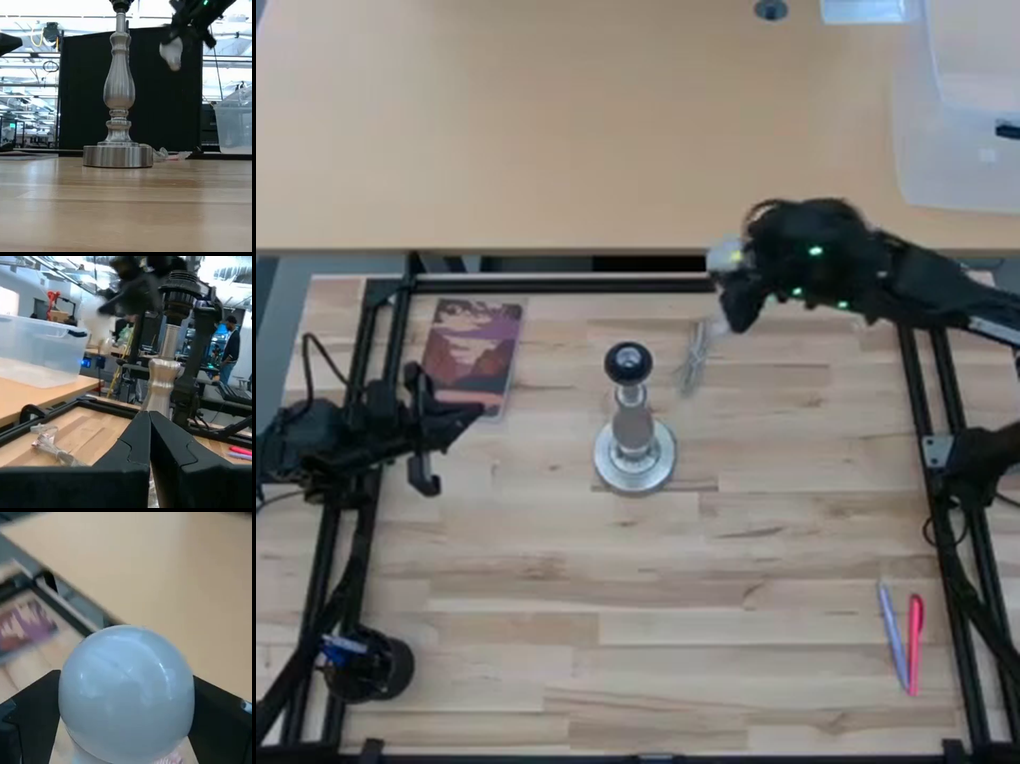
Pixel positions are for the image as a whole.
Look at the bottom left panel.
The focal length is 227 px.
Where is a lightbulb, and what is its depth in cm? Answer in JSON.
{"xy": [127, 692], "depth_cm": 7.6}
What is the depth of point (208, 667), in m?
0.418
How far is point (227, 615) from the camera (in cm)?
49.9
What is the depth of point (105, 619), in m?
0.551
